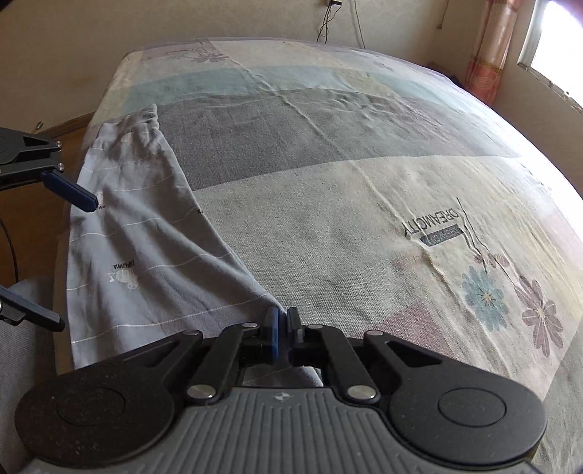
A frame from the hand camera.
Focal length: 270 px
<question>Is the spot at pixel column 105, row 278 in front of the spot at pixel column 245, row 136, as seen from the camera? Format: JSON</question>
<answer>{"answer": true}</answer>
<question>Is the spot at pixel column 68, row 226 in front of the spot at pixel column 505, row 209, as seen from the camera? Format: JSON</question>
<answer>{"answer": true}</answer>
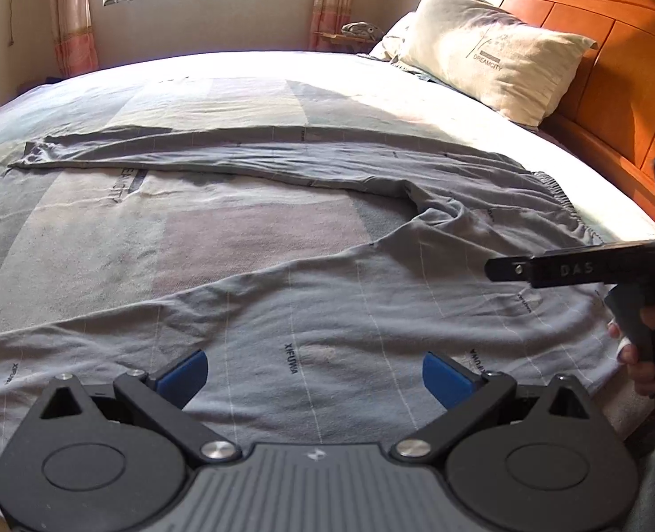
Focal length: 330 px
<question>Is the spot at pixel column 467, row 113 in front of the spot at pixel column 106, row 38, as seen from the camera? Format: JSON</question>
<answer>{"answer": true}</answer>
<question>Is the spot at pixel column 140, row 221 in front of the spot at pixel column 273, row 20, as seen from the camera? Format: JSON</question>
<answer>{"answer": true}</answer>
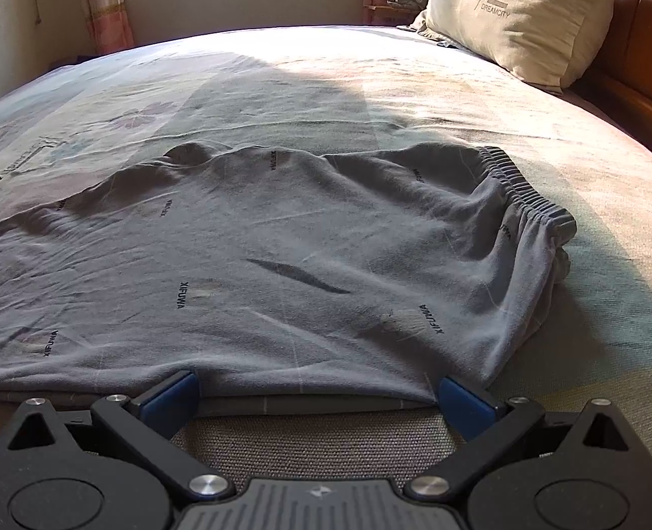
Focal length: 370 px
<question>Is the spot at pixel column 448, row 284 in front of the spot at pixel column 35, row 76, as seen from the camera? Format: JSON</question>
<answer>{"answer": true}</answer>
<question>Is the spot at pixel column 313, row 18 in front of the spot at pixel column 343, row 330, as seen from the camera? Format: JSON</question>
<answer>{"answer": false}</answer>
